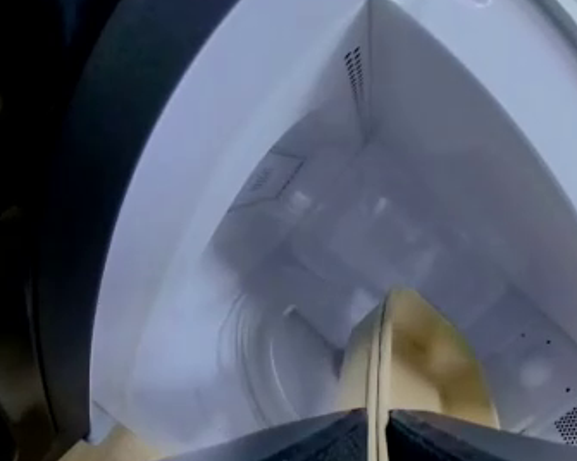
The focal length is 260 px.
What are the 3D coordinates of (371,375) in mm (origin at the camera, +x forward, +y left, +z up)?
(102, -35, -67)

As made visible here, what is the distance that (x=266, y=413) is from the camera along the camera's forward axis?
143mm

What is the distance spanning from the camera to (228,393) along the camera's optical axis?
144mm

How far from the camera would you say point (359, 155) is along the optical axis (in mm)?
309

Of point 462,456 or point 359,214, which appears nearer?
point 462,456

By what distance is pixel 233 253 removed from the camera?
23.5 cm

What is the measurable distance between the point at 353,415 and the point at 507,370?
244mm

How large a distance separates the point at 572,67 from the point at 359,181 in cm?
28.4

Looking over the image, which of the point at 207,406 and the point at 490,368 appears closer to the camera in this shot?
the point at 207,406

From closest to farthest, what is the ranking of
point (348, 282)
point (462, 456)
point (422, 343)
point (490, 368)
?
point (462, 456)
point (422, 343)
point (490, 368)
point (348, 282)

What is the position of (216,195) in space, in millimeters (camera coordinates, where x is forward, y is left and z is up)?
(82, 22, 11)

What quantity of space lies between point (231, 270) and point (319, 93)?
0.583 ft

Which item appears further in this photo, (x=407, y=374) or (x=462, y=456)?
(x=407, y=374)

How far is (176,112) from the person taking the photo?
0.194ft

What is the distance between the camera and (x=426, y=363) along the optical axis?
14.8 cm

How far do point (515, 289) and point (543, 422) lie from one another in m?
0.185

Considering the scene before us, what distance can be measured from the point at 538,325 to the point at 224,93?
340 millimetres

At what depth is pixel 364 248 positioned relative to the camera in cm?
33.4

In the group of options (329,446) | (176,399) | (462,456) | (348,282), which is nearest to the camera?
(462,456)

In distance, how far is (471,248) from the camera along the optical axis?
28.0 centimetres

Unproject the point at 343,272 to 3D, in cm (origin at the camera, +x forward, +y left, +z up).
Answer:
(34.6, -7.3, -5.7)

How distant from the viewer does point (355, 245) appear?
0.337m

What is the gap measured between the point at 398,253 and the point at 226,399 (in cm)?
26.7
